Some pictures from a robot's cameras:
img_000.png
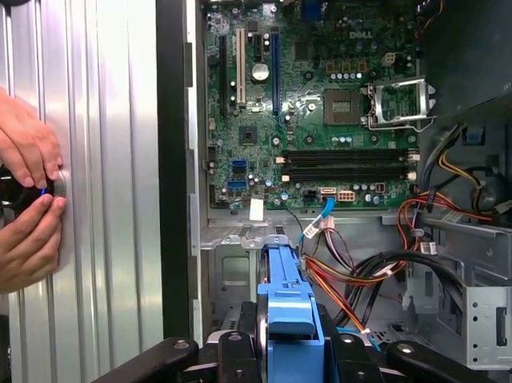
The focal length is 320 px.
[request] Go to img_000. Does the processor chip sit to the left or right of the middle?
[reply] right
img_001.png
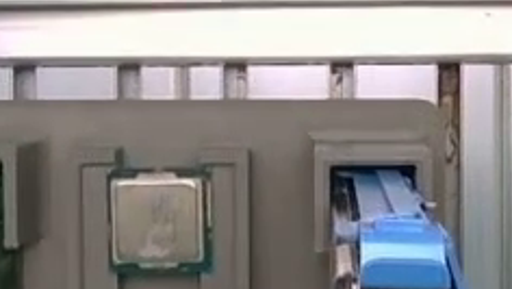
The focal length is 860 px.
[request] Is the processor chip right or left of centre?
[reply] left
